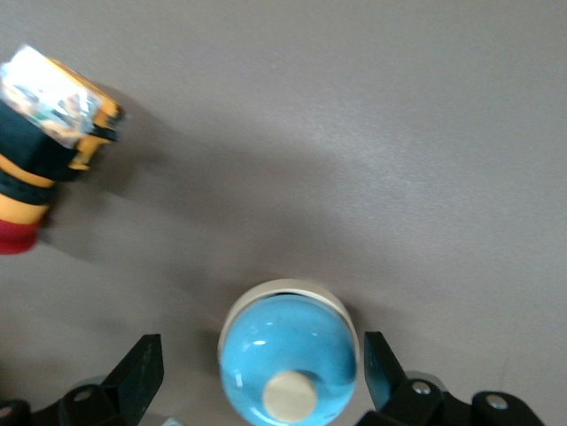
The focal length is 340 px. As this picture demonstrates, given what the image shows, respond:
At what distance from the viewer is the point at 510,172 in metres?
0.156

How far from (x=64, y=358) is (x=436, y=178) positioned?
0.652 ft

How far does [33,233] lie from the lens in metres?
0.145

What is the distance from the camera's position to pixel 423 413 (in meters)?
0.093

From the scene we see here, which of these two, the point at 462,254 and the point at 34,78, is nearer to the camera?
the point at 34,78

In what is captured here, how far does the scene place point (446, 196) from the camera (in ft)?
0.516

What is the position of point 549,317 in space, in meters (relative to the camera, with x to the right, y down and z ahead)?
(0.128, 0.050, 0.164)

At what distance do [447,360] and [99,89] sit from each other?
0.207 m

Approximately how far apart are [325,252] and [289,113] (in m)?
0.066

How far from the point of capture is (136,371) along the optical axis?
0.124 metres

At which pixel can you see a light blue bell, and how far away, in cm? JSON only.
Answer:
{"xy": [288, 359], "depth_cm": 12.9}

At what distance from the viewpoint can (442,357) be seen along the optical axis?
0.167 meters

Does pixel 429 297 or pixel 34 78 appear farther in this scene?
pixel 429 297

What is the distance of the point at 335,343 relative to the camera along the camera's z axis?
13.6 centimetres

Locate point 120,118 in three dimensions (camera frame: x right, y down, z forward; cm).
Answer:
(-7.2, -4.2, 14.8)

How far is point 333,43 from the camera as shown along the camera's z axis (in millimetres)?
149

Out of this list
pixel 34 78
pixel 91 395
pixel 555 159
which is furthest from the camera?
pixel 555 159

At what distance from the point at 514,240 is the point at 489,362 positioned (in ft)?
0.201
